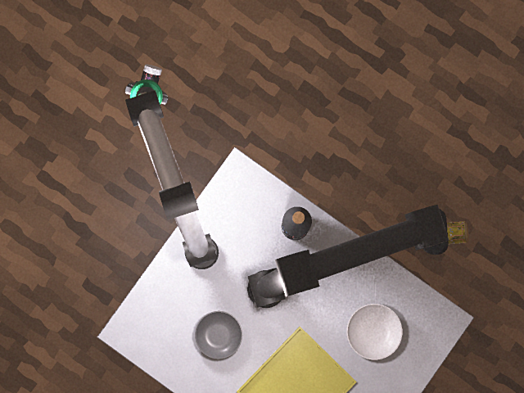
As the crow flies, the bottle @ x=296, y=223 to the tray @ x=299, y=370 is 0.5 m.
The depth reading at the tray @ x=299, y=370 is 3.4 m.
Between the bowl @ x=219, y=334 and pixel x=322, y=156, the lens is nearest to the bowl @ x=219, y=334.
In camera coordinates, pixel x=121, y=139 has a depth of 4.3 m.
